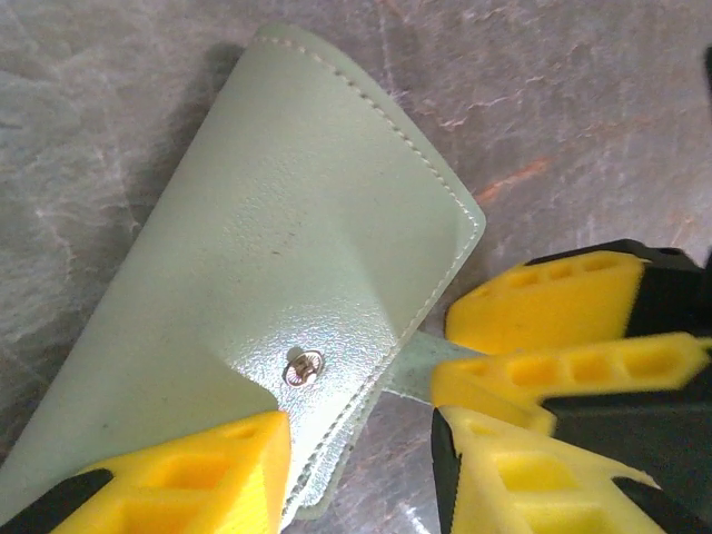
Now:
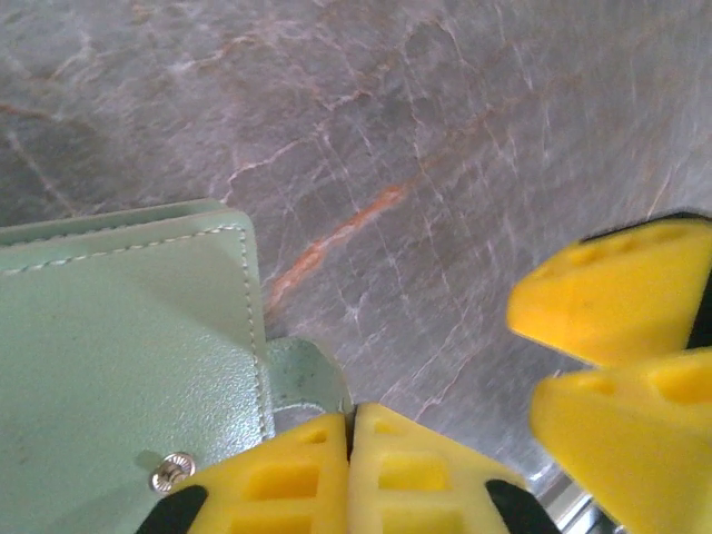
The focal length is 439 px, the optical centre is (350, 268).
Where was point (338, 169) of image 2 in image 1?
[520, 129]
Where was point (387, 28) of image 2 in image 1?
[565, 38]
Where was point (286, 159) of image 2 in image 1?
[498, 108]
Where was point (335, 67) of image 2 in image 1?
[535, 53]
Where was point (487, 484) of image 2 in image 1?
on the gripper
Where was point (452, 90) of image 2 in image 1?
[585, 100]
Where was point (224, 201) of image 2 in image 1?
[461, 123]
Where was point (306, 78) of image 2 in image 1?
[521, 53]
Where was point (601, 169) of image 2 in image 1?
[646, 203]
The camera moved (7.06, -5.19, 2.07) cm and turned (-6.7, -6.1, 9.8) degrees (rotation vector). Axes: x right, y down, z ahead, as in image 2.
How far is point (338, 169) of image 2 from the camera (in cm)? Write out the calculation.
Same point in image 1: (520, 129)
Lens distortion: small
Corrected for the turn = (520, 129) rotated by (6.7, 6.1, -9.8) degrees = (553, 27)
Disparity in x = 553 - 338 = 215 px
Pixels from centre = 553 - 350 = 203 px
Depth = (focal length * move right - pixels from centre * move ahead) / disparity = (439 * 7.06 - 203 * 2.07) / 215 = (3099.34 - 420.21) / 215 = 2679.13 / 215 = 12.5 cm
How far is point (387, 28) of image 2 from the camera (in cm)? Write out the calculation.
Same point in image 1: (565, 38)
Lens distortion: small
Corrected for the turn = (565, 38) rotated by (6.7, 6.1, -9.8) degrees = (592, -92)
Disparity in x = 592 - 387 = 205 px
Pixels from centre = 592 - 350 = 242 px
Depth = (focal length * move right - pixels from centre * move ahead) / disparity = (439 * 7.06 - 242 * 2.07) / 205 = (3099.34 - 500.94) / 205 = 2598.4 / 205 = 12.7 cm
